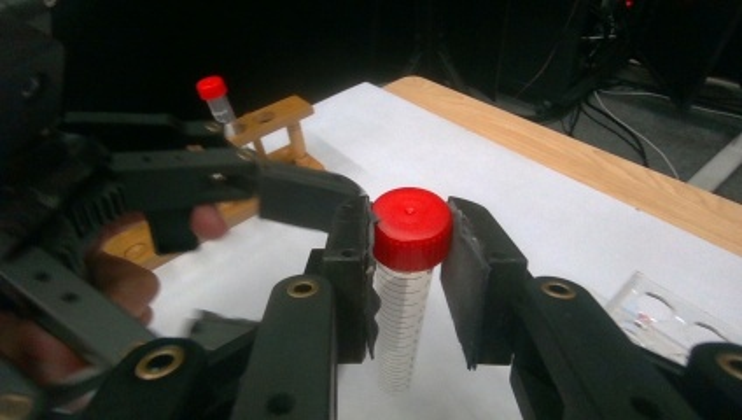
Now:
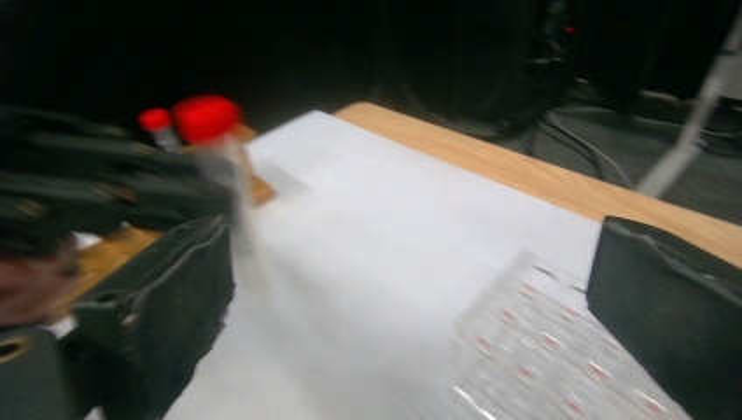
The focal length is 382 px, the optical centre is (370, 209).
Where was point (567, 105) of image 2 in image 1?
[616, 88]
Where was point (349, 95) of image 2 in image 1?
[385, 64]
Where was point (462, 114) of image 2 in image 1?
[503, 91]
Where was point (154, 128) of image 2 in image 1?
[211, 98]
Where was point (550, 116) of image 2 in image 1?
[595, 98]
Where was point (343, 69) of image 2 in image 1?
[382, 35]
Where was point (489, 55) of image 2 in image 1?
[539, 28]
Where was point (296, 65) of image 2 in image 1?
[334, 29]
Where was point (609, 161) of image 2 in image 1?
[657, 151]
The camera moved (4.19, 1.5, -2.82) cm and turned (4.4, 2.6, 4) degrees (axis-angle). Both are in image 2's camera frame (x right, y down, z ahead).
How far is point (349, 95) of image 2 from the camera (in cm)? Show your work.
Same point in image 1: (385, 64)
Lens distortion: small
Without the rotation = (385, 64) rotated by (-4.4, -2.6, -4) degrees = (359, 97)
Shift in x = 359 - 349 = 10 px
Pixels from centre = 359 - 370 = -11 px
Depth = (focal length * move right - pixels from centre * move ahead) / shift = (382 * 4.19 - (-11) * (-2.82)) / 10 = (1600.58 - 31.02) / 10 = 1569.56 / 10 = 157.0 cm
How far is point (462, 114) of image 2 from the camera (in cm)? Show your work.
Same point in image 1: (503, 91)
Lens distortion: small
Without the rotation = (503, 91) rotated by (-4.4, -2.6, -4) degrees = (474, 116)
Shift in x = 474 - 462 = 12 px
Pixels from centre = 474 - 370 = 104 px
Depth = (focal length * move right - pixels from centre * move ahead) / shift = (382 * 4.19 - 104 * (-2.82)) / 12 = (1600.58 - (-293.28)) / 12 = 1893.86 / 12 = 157.8 cm
